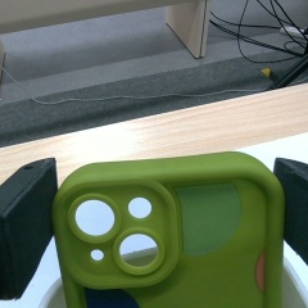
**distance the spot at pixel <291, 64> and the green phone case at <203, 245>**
approximately 1.74 m

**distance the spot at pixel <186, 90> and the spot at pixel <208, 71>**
approximately 0.22 m

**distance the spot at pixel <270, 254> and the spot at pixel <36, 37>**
approximately 2.24 m

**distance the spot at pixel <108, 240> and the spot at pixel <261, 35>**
approximately 2.01 m

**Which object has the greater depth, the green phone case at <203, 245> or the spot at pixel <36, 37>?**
the spot at pixel <36, 37>

